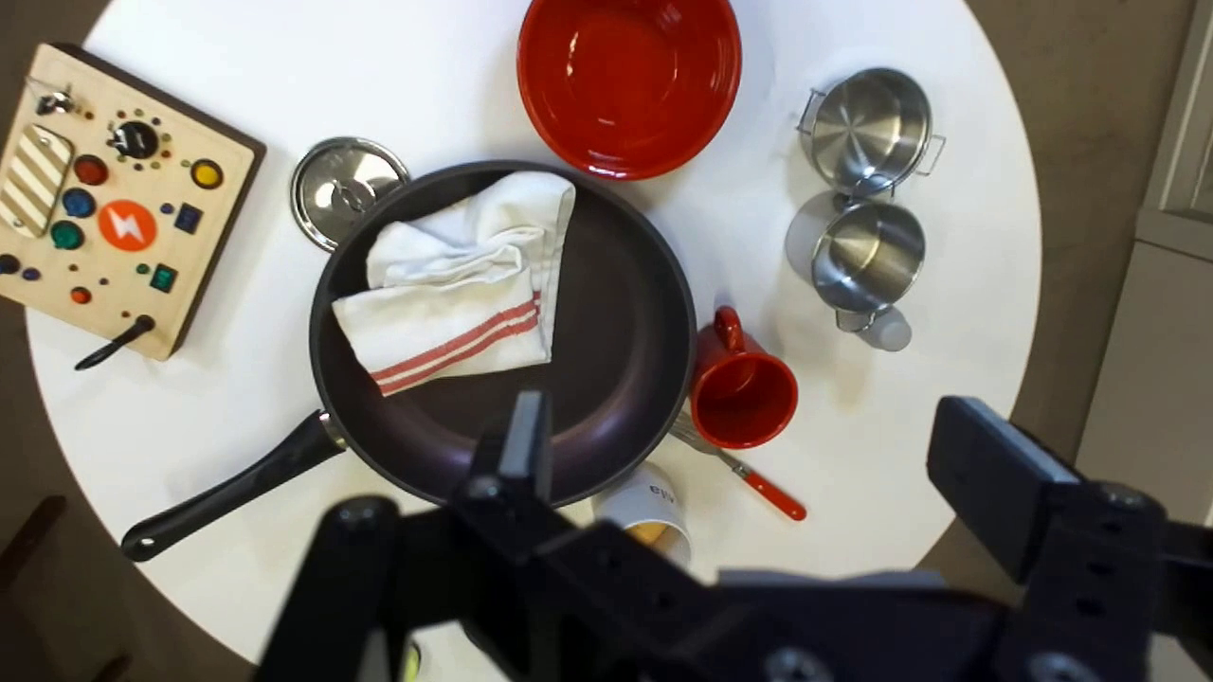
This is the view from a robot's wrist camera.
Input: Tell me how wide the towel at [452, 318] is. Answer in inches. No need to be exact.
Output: 7 in.
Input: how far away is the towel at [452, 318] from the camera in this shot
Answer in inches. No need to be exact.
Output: 22 in.
